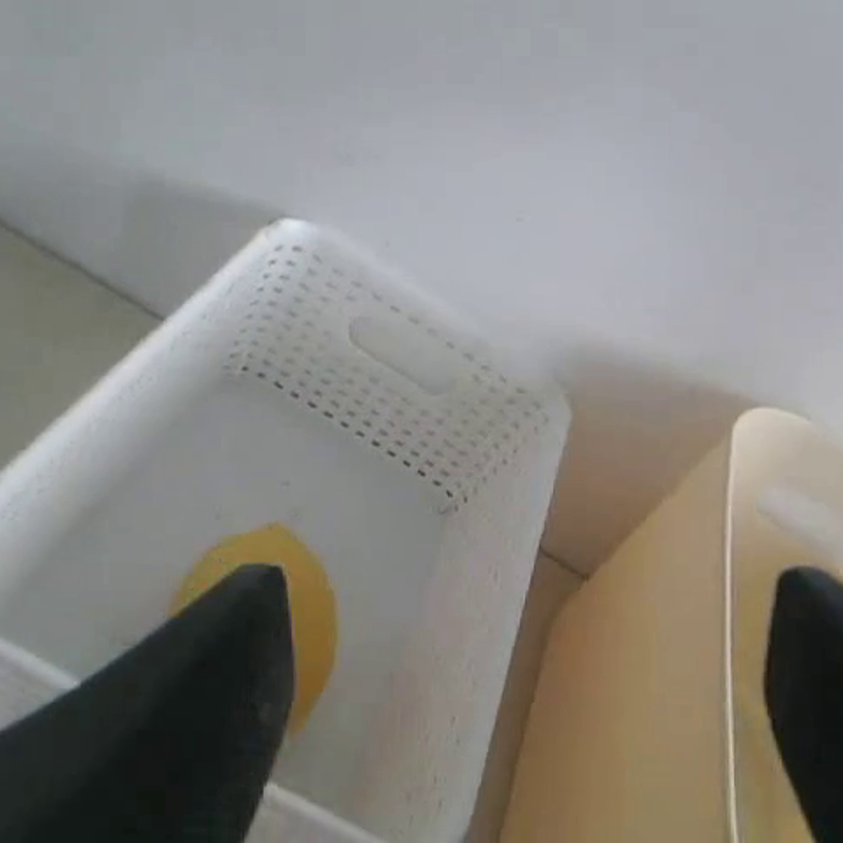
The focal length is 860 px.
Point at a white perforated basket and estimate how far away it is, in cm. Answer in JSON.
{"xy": [309, 396], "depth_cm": 39.7}
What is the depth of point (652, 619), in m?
0.296
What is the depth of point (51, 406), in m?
0.336
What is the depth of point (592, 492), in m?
0.417
